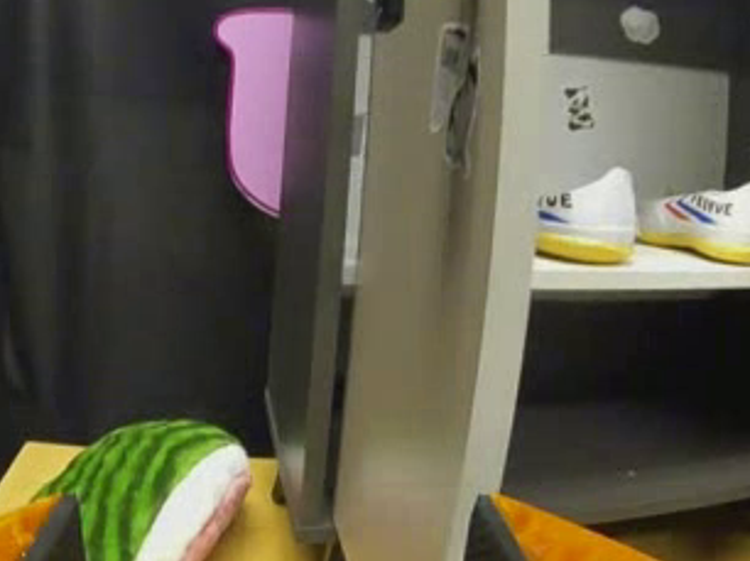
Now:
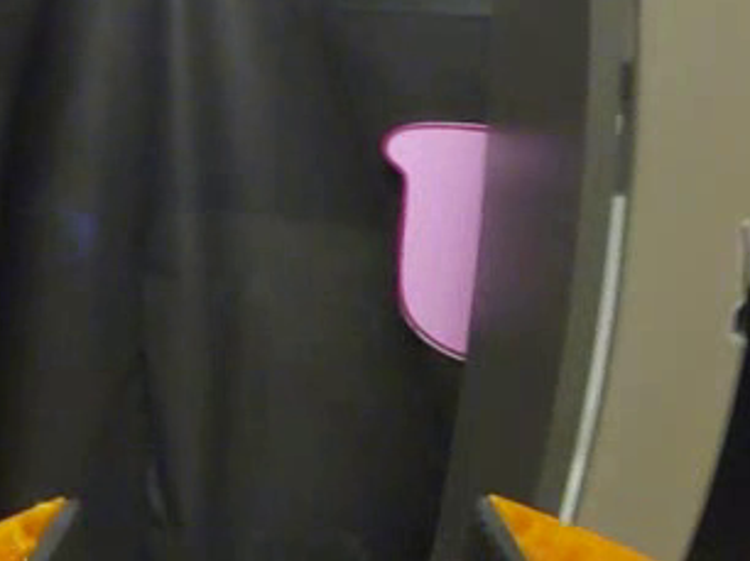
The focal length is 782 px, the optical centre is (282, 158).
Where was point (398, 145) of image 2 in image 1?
[225, 28]
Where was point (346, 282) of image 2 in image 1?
[180, 156]
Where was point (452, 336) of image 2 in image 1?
[269, 195]
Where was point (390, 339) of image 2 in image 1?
[217, 203]
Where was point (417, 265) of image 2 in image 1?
[242, 133]
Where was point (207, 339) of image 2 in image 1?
[56, 210]
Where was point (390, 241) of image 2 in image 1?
[219, 113]
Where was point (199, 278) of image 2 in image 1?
[50, 153]
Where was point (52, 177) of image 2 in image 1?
out of view
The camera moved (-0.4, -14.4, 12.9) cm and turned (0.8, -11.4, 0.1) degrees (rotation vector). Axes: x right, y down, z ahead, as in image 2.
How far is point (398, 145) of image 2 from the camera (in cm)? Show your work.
Same point in image 1: (225, 28)
Lens distortion: too large to triangulate
Depth: about 77.1 cm
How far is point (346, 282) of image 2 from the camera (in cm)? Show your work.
Same point in image 1: (180, 156)
Lens distortion: too large to triangulate
Depth: about 83.0 cm
